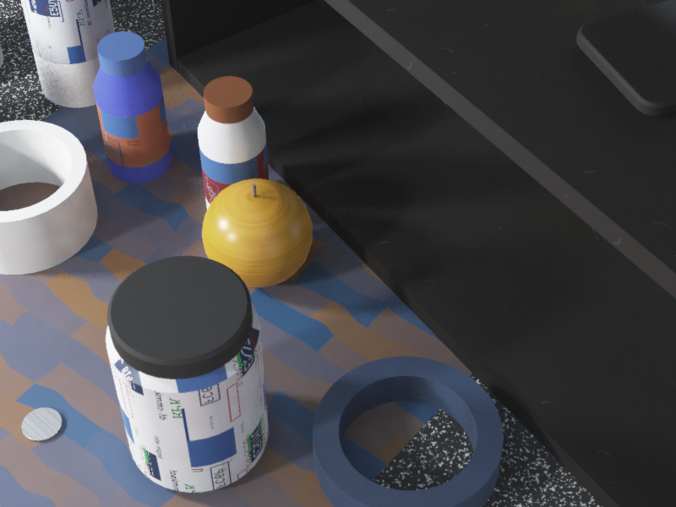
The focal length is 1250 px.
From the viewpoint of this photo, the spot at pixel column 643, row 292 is seven hundred sixty-seven millimetres away.
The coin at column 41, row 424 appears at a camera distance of seven hundred eighteen millimetres.
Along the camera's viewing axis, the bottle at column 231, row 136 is seven hundred seventy-one millimetres out.
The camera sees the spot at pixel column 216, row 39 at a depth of nine hundred thirty-nine millimetres.
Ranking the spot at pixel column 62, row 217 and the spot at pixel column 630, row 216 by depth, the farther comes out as the spot at pixel column 62, row 217.
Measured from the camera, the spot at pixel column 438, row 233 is eight hundred three millimetres away.
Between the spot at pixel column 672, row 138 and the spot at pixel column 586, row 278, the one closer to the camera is the spot at pixel column 672, row 138.
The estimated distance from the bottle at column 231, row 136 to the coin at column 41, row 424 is two hundred seven millimetres.
